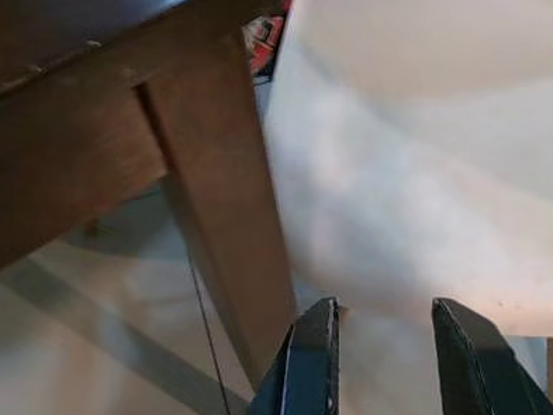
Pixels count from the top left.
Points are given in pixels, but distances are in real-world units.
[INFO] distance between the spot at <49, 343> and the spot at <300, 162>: 0.58 m
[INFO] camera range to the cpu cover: Can't see any cpu cover
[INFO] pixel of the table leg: <221, 203>
